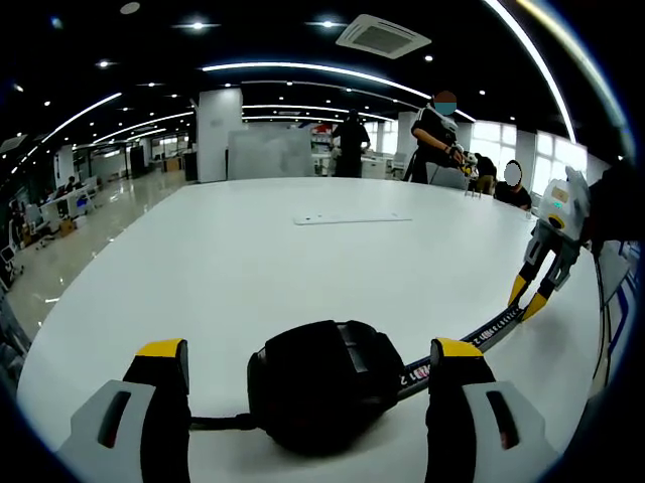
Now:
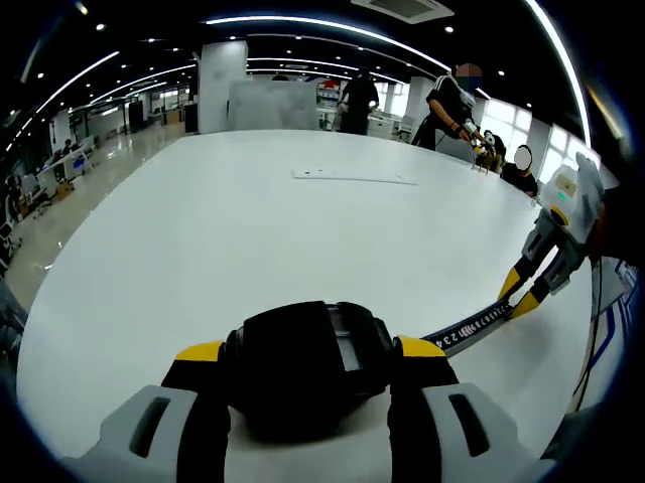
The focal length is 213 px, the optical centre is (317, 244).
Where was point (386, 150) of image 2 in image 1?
[381, 190]
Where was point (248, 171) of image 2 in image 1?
[251, 219]
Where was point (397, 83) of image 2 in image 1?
[386, 120]
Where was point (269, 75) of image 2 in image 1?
[264, 123]
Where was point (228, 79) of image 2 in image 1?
[225, 128]
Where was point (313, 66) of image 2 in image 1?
[305, 112]
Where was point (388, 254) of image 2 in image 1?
[390, 286]
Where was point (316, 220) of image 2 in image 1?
[320, 262]
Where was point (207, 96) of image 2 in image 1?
[205, 144]
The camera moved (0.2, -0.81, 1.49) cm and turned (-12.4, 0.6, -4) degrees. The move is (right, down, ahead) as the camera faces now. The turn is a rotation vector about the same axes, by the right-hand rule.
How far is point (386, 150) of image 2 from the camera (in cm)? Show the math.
In image 1: (381, 190)
Lens distortion: too large to triangulate
Depth by eye ~ 74.4 cm
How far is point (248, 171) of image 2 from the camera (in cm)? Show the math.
In image 1: (251, 219)
Lens distortion: small
Corrected for the turn = (251, 219) rotated by (12.4, -0.6, 4) degrees = (249, 165)
Shift in y = 165 - 171 = -6 px, too small to triangulate
Depth by eye ~ 41.4 cm
